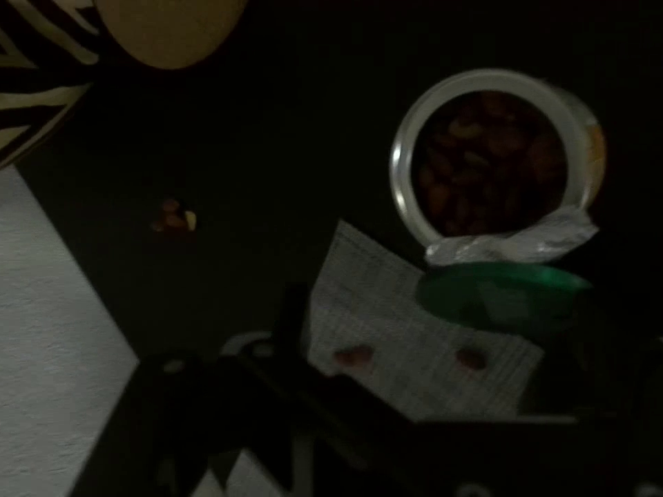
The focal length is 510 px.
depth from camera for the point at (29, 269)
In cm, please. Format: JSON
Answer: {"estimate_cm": 51}
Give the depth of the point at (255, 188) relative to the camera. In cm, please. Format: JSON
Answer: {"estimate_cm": 38}
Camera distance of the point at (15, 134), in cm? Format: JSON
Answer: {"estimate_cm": 38}
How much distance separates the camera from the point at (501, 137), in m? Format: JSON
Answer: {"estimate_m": 0.23}
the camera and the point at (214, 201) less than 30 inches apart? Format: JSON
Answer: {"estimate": true}
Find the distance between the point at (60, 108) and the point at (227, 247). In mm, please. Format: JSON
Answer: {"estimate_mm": 177}
